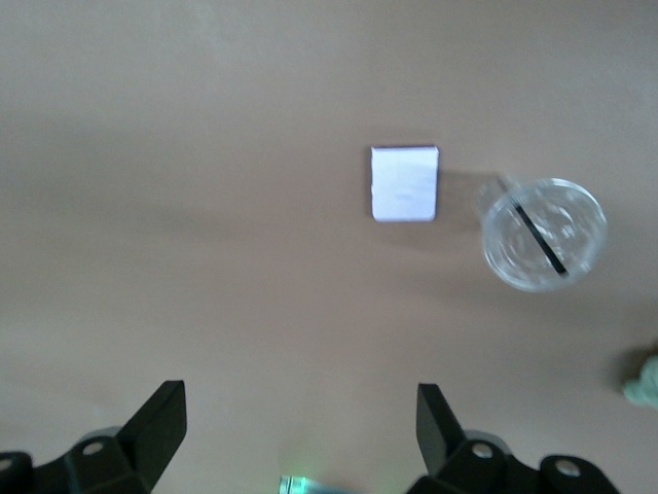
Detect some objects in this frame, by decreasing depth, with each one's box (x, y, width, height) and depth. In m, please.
1. white box: [371, 146, 68, 76], 0.462 m
2. clear plastic cup: [476, 177, 132, 115], 0.338 m
3. black straw: [498, 177, 71, 100], 0.309 m

